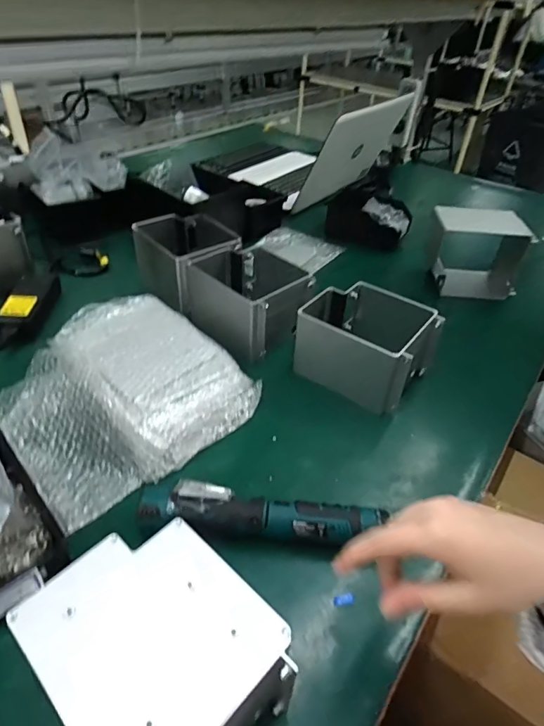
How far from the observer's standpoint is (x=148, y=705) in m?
0.270

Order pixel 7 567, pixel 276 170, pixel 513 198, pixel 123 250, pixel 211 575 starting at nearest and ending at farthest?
pixel 211 575 < pixel 7 567 < pixel 123 250 < pixel 276 170 < pixel 513 198

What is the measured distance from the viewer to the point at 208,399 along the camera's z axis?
53.3 centimetres

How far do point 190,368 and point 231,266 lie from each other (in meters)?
0.255

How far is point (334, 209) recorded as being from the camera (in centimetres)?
101.6

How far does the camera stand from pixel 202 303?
703mm

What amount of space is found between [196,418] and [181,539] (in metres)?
0.187

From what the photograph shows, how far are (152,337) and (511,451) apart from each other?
587 mm

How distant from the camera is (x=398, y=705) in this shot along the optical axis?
59.6 cm

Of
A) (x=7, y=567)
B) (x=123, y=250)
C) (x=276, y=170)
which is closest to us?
(x=7, y=567)

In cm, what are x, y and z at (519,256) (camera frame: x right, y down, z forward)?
(43.1, -18.6, 79.3)

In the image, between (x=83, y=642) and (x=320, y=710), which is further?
(x=320, y=710)

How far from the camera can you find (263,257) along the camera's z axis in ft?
2.433

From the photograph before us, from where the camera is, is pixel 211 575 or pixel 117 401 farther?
pixel 117 401

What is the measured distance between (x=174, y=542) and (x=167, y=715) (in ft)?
0.357

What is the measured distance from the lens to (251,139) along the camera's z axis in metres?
1.524

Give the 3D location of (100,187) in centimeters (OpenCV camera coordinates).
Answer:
(-35.4, -36.3, 94.0)

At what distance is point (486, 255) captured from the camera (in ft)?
3.170

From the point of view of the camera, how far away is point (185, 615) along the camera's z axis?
30.9 cm

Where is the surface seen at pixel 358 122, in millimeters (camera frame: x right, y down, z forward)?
(172, -480, 909)

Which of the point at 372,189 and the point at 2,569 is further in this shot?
the point at 372,189

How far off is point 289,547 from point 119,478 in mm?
204

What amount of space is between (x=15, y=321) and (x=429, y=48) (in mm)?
1234
